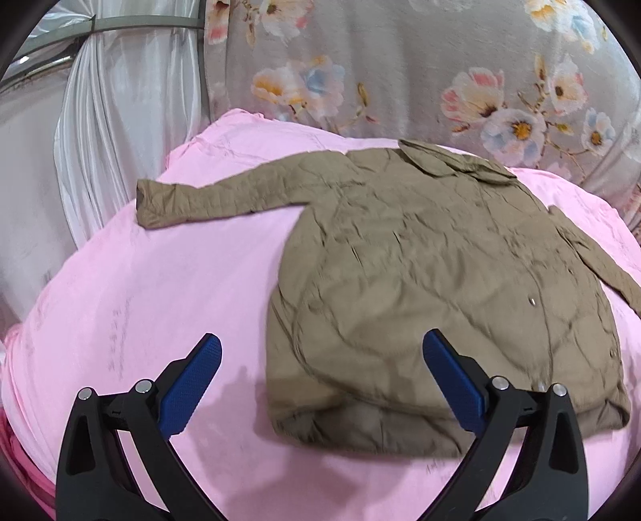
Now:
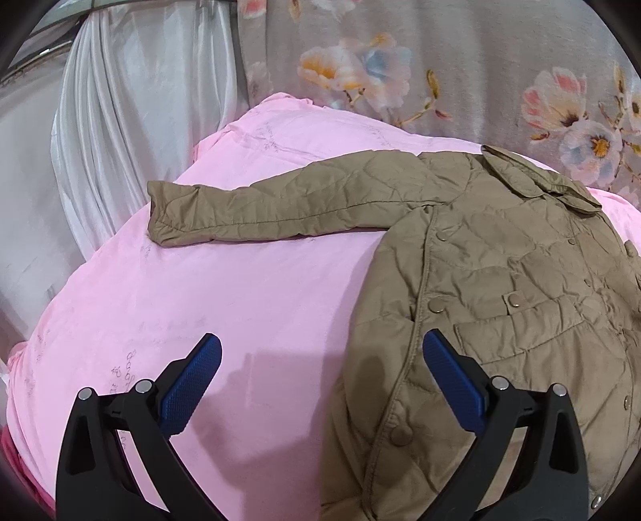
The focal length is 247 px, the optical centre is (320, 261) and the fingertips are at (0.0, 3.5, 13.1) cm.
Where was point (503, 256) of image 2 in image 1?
[401, 211]
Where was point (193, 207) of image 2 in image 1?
[172, 199]
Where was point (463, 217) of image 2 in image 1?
[372, 191]
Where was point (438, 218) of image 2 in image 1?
[350, 191]
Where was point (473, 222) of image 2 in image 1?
[381, 193]
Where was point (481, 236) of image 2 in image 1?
[385, 201]
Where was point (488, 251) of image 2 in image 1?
[388, 209]
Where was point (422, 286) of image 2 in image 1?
[331, 229]
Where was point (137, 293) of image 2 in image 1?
[130, 261]
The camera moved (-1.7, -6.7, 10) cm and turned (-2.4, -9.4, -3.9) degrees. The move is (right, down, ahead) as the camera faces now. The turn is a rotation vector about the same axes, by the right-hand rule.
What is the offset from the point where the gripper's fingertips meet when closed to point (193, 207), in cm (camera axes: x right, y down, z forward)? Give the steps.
In image 1: (172, 199)
Lens distortion: too large to triangulate
Estimated depth ~ 29.6 cm
Right of the camera ~ -17.1 cm
Down from the camera ~ -7.3 cm
Offset = (right, down, depth) - fingertips = (-17.1, -7.3, 29.6) - (0.0, 3.5, 13.1) = (-17.1, -10.8, 16.5) cm
Would the fingertips close on that exact spot? no
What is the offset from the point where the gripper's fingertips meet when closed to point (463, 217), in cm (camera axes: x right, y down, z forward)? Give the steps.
In image 1: (372, 191)
Lens distortion: too large to triangulate
Estimated depth ~ 24.8 cm
Right of the camera ~ 16.5 cm
Down from the camera ~ -5.1 cm
Offset = (right, down, depth) - fingertips = (16.5, -5.1, 24.8) - (0.0, 3.5, 13.1) = (16.5, -8.6, 11.7) cm
Would the fingertips close on that exact spot? no
